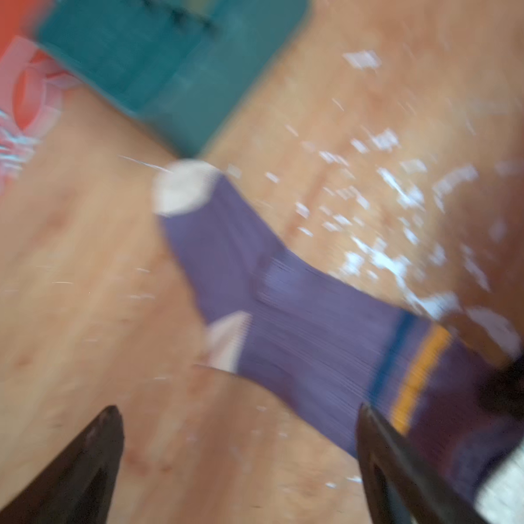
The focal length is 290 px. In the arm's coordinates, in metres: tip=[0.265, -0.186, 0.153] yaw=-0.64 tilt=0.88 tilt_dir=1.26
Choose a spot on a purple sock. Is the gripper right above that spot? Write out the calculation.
Purple sock: at (308, 326)
Going straight down, the gripper lands at: (301, 391)
Gap right in the image: about 0.009 m
Gap up in the image: about 0.043 m
Image right, in the arm's axes = (cos(yaw), sin(yaw)) = (cos(-0.64), sin(-0.64)) = (0.802, -0.597)
Image up, in the arm's axes = (-sin(yaw), cos(yaw)) = (0.597, 0.802)
Move = gap right * image right + gap up * image up = 0.009 * (0.802, -0.597) + 0.043 * (0.597, 0.802) = (0.033, 0.029) m
Goal = tip + move = (0.265, -0.186) + (0.033, 0.029) = (0.298, -0.157) m
Distance to move = sqrt(0.033^2 + 0.029^2) = 0.044 m
Lined up (within 0.02 m)? 0.044 >= 0.02, so no
